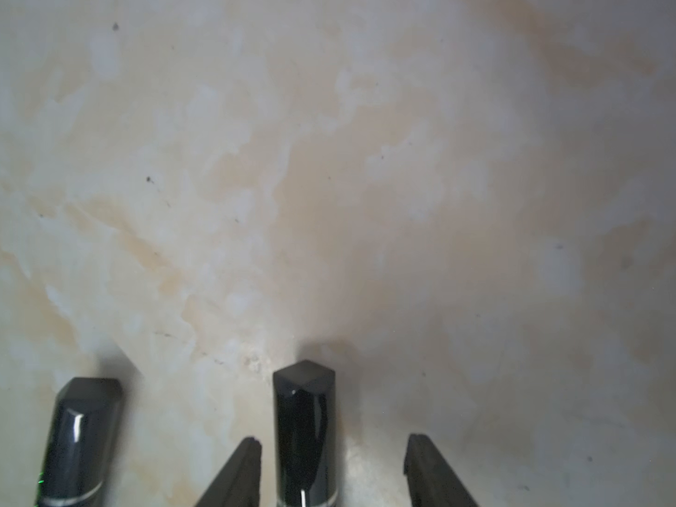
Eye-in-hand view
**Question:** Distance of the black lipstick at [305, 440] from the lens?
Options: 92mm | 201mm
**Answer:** 92mm

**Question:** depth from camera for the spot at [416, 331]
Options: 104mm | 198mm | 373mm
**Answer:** 104mm

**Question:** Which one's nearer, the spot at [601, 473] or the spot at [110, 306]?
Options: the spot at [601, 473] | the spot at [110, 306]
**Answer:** the spot at [601, 473]

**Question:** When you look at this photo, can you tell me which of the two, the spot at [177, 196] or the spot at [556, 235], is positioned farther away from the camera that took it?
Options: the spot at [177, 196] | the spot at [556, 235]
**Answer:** the spot at [177, 196]

